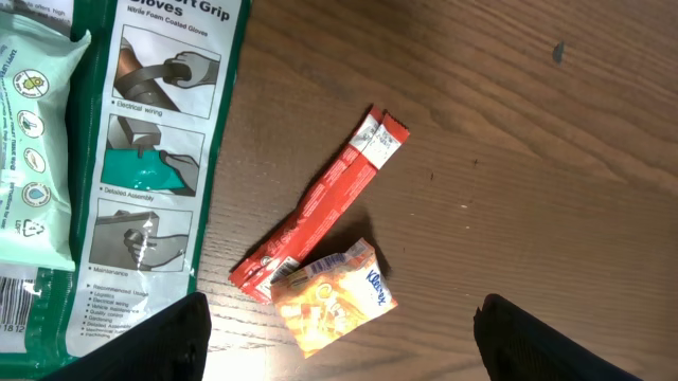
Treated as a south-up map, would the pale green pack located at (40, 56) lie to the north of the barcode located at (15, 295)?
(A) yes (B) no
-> B
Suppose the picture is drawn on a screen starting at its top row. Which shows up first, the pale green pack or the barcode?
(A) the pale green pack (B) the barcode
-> A
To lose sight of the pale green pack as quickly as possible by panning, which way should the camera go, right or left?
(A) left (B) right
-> B
